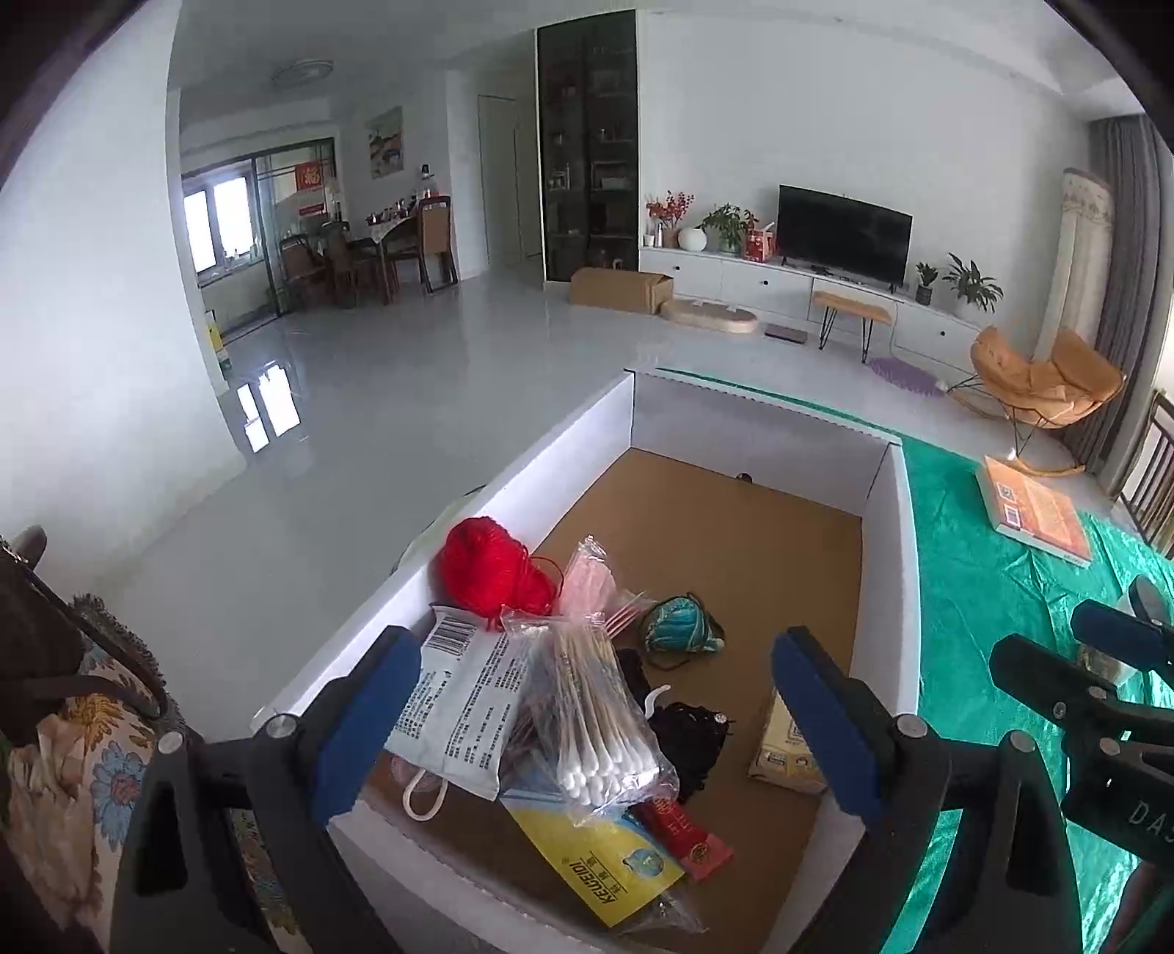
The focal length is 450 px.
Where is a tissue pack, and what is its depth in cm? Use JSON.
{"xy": [786, 741], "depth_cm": 25.0}
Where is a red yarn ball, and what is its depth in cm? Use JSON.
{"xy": [491, 565], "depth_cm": 27.6}
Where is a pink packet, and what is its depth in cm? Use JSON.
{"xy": [593, 580], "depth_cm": 33.8}
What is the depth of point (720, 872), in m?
0.198
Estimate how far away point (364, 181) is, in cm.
339.6
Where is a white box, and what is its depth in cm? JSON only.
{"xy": [891, 558], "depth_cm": 29.3}
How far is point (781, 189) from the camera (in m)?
2.123
